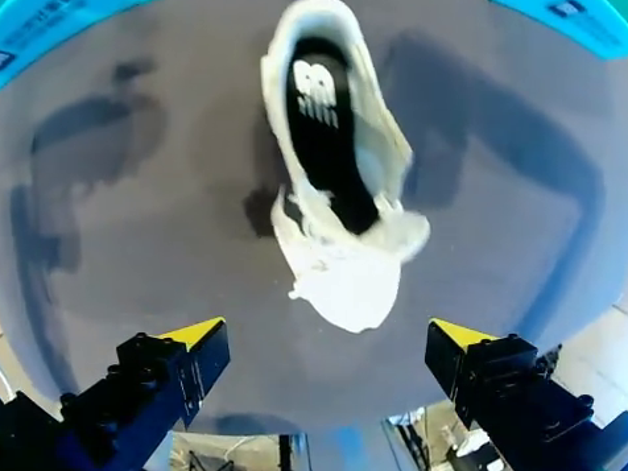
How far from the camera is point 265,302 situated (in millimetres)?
300

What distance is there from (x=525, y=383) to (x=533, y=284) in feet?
1.356

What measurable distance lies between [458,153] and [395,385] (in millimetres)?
335

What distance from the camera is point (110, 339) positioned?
300mm

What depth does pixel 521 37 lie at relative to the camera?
0.228 metres

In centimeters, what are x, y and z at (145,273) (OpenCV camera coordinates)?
(-19.5, 4.6, 27.8)

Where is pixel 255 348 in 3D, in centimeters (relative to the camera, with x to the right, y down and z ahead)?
(-7.3, 14.0, 31.8)

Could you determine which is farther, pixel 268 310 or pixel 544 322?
pixel 544 322

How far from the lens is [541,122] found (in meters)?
0.267

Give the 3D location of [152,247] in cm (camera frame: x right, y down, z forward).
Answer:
(-17.9, 1.5, 27.0)

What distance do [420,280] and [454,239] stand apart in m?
0.064

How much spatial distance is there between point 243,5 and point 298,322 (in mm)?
355

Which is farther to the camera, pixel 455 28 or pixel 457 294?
pixel 457 294

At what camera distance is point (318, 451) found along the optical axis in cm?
60.8

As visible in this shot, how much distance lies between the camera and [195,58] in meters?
0.219

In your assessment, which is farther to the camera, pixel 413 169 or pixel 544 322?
pixel 544 322

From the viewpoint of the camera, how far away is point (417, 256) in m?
0.302

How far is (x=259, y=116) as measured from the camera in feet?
0.801

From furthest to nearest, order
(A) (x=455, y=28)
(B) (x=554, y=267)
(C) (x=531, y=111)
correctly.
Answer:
(B) (x=554, y=267), (C) (x=531, y=111), (A) (x=455, y=28)

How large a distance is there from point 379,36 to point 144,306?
408 mm

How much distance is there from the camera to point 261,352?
12.61 inches

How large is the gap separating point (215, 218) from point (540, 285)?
0.492 meters

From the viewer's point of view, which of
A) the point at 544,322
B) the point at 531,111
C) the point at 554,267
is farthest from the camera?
the point at 544,322
